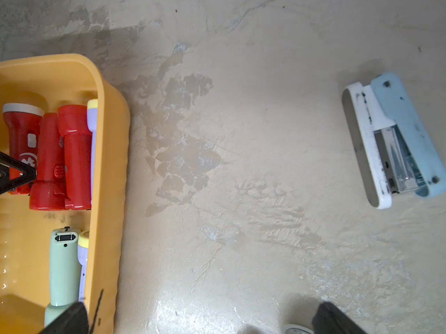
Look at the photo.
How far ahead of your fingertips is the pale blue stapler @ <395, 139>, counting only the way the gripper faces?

13.1 cm

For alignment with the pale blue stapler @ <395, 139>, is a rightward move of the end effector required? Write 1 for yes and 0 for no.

1

